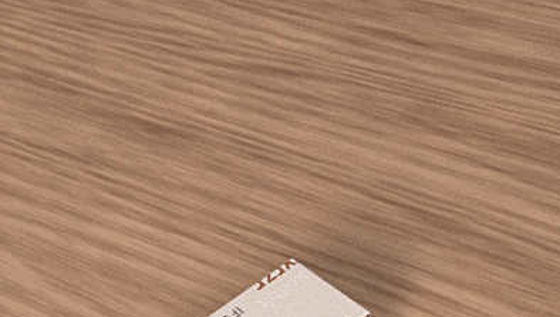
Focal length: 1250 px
The distance from the camera to the surface at (x=324, y=262) is 533 mm.
Between the surface at (x=112, y=19) and the surface at (x=556, y=280), the greater distance from the camera belongs to the surface at (x=112, y=19).
How much farther the surface at (x=243, y=27) is than the surface at (x=556, y=179) from the camera: 140 mm.
The surface at (x=331, y=276) has a depth from the camera of 526 mm.
The distance separating the surface at (x=324, y=262) and the surface at (x=556, y=280) is roughly 95 mm.
Looking through the camera, the surface at (x=408, y=246) is about 533 mm away.
